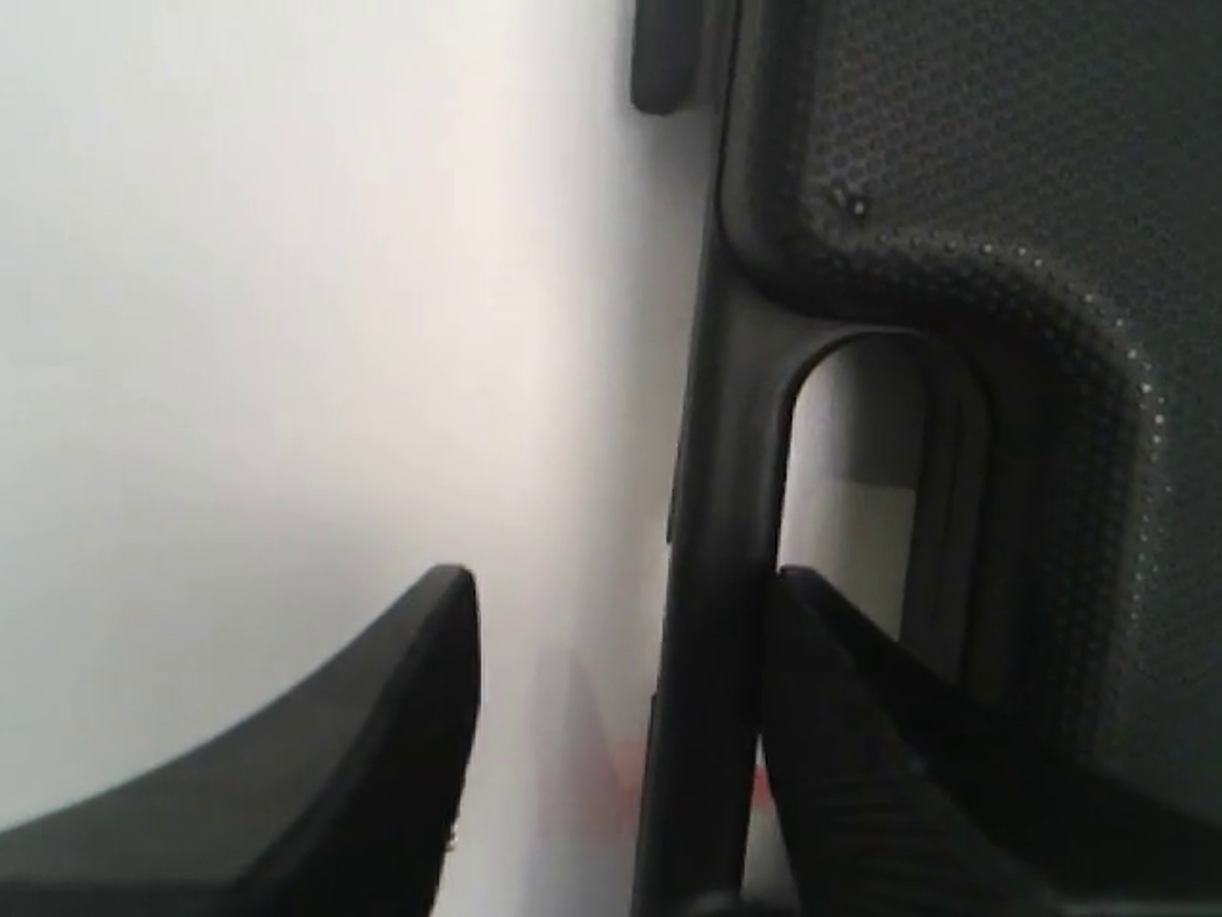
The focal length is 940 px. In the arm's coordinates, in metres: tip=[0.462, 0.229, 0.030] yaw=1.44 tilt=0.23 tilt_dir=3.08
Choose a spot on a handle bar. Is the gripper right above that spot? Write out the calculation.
Handle bar: at (724, 575)
Spot straight below the gripper: (618, 585)
Gap right in the picture ≈ 0.013 m
Gap up in the picture ≈ 0.014 m
Picture right, in the arm's axes = (cos(yaw), sin(yaw)) = (cos(1.44), sin(1.44)) = (0.130, 0.991)
Picture up, in the arm's axes = (-sin(yaw), cos(yaw)) = (-0.991, 0.130)
Move = gap right * picture right + gap up * picture up = 0.013 * (0.130, 0.991) + 0.014 * (-0.991, 0.130) = (-0.012, 0.015) m
Goal = tip + move = (0.462, 0.229) + (-0.012, 0.015) = (0.450, 0.244) m
Length of the move = sqrt((-0.012)^2 + 0.015^2) = 0.019 m
Lined up (within 0.02 m)? 0.019 < 0.02, so yes
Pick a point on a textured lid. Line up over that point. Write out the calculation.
Textured lid: at (1012, 213)
Spot straight below the gripper: (618, 585)
Gap right in the picture ≈ 0.040 m
Gap up in the picture ≈ 0.059 m
Picture right, in the arm's axes = (cos(yaw), sin(yaw)) = (cos(1.44), sin(1.44)) = (0.130, 0.991)
Picture up, in the arm's axes = (-sin(yaw), cos(yaw)) = (-0.991, 0.130)
Move = gap right * picture right + gap up * picture up = 0.040 * (0.130, 0.991) + 0.059 * (-0.991, 0.130) = (-0.053, 0.047) m
Goal = tip + move = (0.462, 0.229) + (-0.053, 0.047) = (0.409, 0.276) m
Length of the move = sqrt((-0.053)^2 + 0.047^2) = 0.071 m
Lined up to begin with (within 0.02 m)? 0.071 >= 0.02, so no
